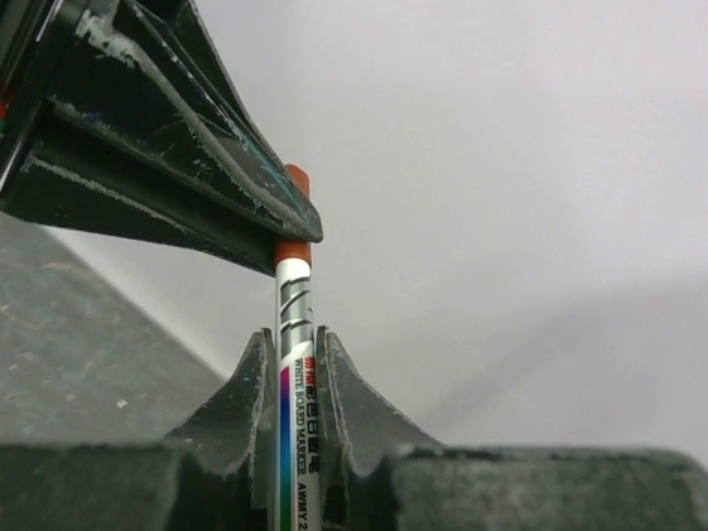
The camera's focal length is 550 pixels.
Is the distance from the camera to the spot at pixel (x=307, y=211) smaller than the distance from the camera to the spot at pixel (x=448, y=59)?
Yes
What's the z-distance of the spot at pixel (x=355, y=377) from the camera?
The camera is 104 mm from the spot at pixel (x=355, y=377).
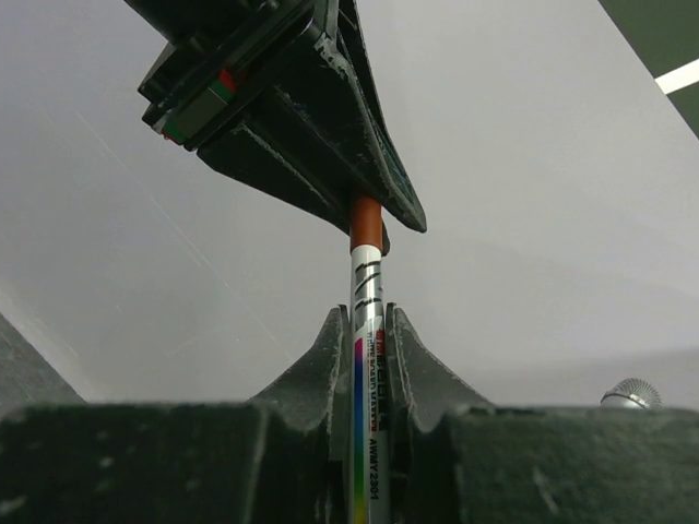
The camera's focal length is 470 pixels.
Is the distance from the camera to the spot at pixel (x=132, y=117) smaller than the distance from the camera to the spot at pixel (x=245, y=164)?
No
What's the z-distance of the spot at pixel (x=564, y=112) from the camera?
The camera is 669 mm from the spot at pixel (x=564, y=112).
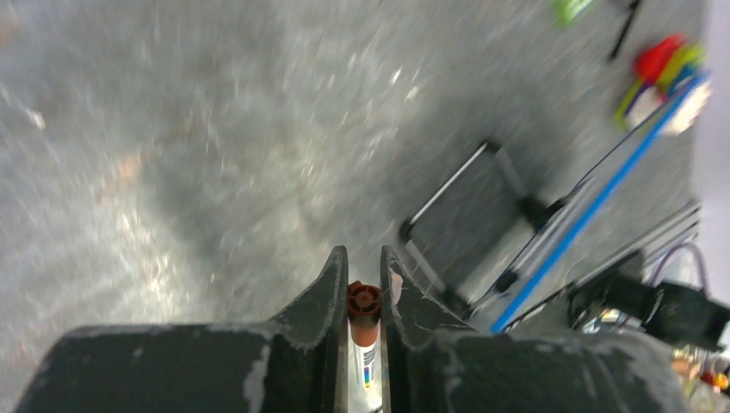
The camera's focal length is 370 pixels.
Is the distance from the camera to the spot at pixel (x=143, y=393) smaller than the distance from the camera to the spot at pixel (x=76, y=93)?
Yes
What's the z-distance of the spot at pixel (x=170, y=56) from the camera?
The camera is 257 mm from the spot at pixel (x=170, y=56).
